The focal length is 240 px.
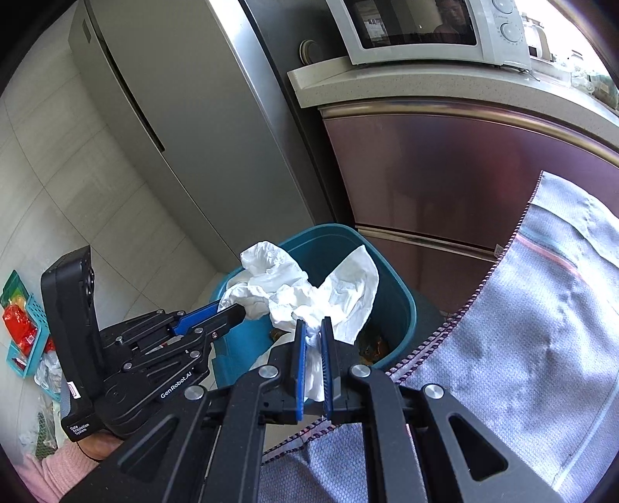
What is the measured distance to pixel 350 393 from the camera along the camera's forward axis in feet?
0.237

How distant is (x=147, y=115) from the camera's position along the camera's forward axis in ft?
1.625

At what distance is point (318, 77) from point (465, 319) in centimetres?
52.4

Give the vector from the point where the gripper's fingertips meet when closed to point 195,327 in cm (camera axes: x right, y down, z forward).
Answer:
(-9.0, 0.9, 3.5)

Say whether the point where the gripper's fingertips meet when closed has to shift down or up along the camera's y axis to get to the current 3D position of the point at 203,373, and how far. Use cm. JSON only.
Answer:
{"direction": "down", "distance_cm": 3.1}

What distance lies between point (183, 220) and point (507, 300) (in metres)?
1.294

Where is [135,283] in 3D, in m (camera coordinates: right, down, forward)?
(-0.991, 0.085, 1.075)

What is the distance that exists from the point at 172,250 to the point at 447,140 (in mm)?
1419

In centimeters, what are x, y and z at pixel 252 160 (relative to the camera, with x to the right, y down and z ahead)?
(-13.2, -24.0, 47.9)

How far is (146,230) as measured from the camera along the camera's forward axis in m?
1.070

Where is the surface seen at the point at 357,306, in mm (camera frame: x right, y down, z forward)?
(29, 24, 144)

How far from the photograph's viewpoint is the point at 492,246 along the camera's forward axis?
1.358 feet

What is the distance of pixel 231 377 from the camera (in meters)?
0.203

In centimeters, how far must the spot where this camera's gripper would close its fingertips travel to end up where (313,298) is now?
2.6

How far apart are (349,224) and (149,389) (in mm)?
648

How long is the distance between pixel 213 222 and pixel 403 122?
2.571 feet

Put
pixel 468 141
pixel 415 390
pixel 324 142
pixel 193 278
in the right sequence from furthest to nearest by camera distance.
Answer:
1. pixel 193 278
2. pixel 324 142
3. pixel 468 141
4. pixel 415 390

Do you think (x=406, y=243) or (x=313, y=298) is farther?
(x=406, y=243)

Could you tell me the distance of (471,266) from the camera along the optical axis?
46.9cm

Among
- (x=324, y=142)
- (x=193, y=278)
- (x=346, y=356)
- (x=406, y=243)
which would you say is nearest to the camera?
(x=346, y=356)

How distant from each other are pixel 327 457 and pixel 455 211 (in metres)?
0.482

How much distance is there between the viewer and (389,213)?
0.533 metres

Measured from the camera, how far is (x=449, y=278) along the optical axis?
0.550 m

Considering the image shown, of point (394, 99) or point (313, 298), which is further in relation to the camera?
point (394, 99)

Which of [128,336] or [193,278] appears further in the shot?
[193,278]

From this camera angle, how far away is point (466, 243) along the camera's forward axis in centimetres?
45.4

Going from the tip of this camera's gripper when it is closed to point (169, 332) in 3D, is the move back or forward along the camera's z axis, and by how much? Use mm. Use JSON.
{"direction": "forward", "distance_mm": 47}
